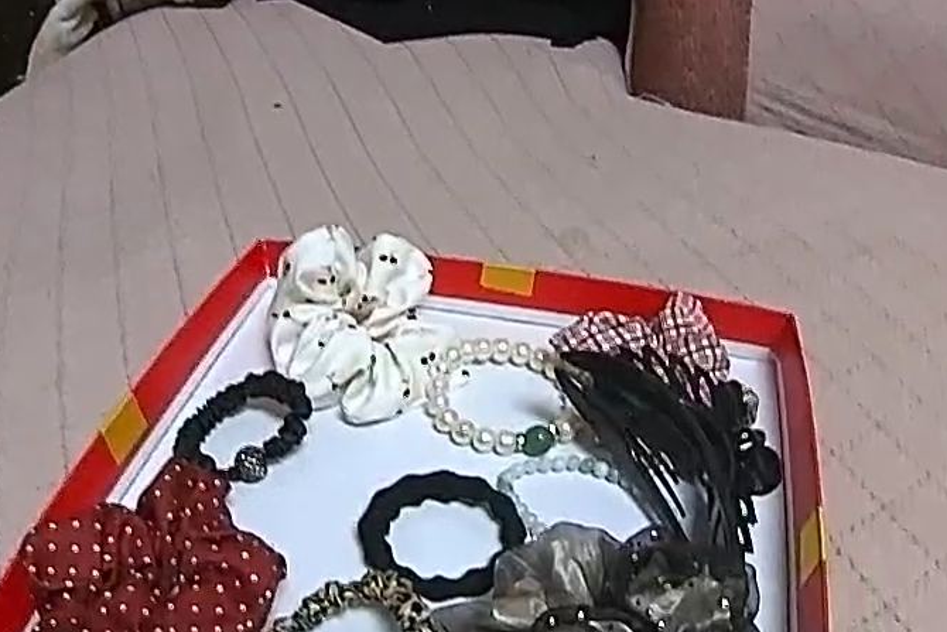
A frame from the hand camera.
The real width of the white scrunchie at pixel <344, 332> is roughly 7.8 cm.
